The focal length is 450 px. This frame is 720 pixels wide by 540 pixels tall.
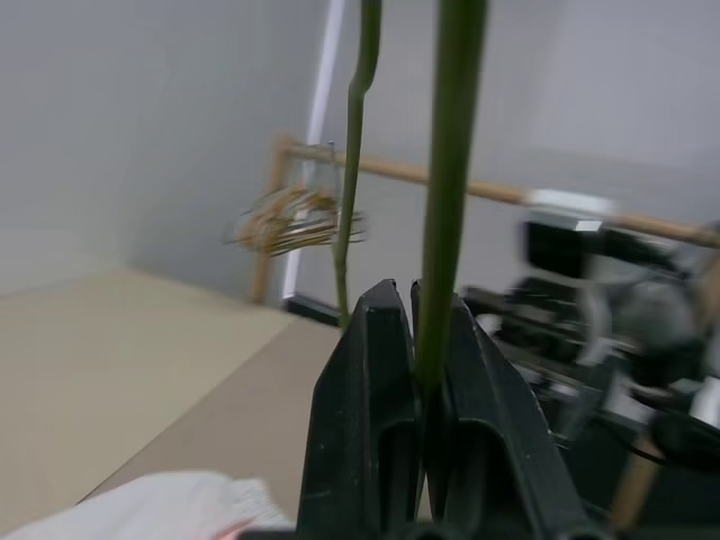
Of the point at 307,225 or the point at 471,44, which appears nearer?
the point at 471,44

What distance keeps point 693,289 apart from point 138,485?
44.4cm

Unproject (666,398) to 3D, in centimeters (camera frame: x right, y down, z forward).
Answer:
(21.9, 9.1, 31.4)

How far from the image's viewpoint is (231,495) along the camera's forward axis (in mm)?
366

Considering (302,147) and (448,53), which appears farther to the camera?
(302,147)

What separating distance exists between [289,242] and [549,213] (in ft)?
1.957

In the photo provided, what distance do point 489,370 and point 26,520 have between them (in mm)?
410

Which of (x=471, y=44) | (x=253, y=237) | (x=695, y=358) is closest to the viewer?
(x=471, y=44)

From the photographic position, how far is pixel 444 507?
0.219 ft

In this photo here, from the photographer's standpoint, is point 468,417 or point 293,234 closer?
point 468,417

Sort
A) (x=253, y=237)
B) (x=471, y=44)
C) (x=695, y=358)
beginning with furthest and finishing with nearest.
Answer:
(x=253, y=237)
(x=695, y=358)
(x=471, y=44)

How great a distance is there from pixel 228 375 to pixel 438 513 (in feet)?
1.846

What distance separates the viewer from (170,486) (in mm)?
341

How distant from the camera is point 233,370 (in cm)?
60.2

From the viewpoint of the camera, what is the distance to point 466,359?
68 millimetres

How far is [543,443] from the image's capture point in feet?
0.196

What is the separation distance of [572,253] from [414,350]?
205mm

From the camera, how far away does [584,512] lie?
0.055 m

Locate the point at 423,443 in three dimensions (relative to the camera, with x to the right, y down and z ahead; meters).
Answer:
(0.009, 0.026, 0.066)

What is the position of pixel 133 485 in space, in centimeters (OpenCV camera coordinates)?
(-17.8, 16.7, 34.1)

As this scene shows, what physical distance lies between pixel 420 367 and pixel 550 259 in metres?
0.206

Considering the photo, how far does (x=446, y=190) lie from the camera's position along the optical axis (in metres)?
0.058

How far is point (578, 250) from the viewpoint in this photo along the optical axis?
240mm
